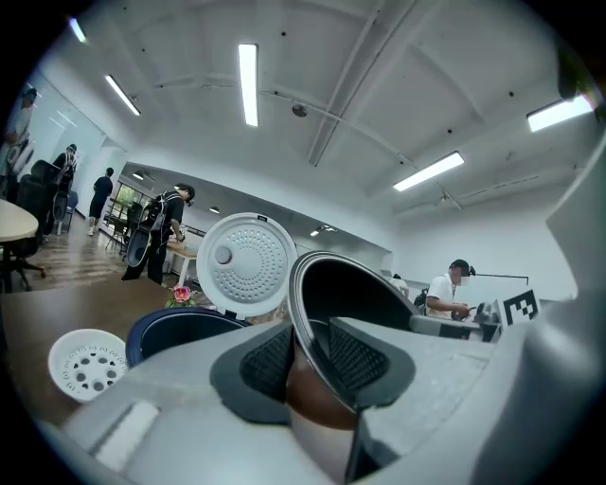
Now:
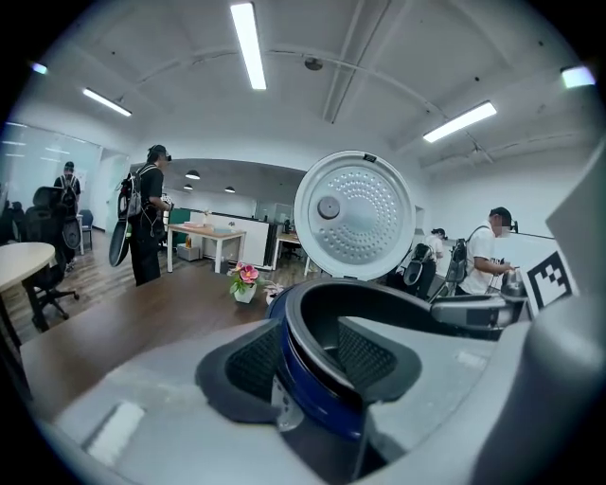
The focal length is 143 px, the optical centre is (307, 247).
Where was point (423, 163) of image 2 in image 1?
[395, 209]
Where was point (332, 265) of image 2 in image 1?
[219, 299]
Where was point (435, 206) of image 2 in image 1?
[403, 249]
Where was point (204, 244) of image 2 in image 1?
[174, 260]
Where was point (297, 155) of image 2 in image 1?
[281, 193]
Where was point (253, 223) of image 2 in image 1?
hidden
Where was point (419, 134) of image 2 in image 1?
[391, 184]
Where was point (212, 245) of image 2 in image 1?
[180, 263]
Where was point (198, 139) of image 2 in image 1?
[191, 158]
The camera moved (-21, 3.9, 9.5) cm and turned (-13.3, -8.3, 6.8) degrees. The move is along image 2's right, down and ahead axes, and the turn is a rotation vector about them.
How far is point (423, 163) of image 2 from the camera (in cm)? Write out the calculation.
In image 1: (395, 209)
Lens distortion: too large to triangulate
Depth ≈ 256.5 cm
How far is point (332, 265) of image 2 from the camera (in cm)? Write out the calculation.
In image 1: (219, 299)
Lens distortion: too large to triangulate
Depth ≈ 27.5 cm
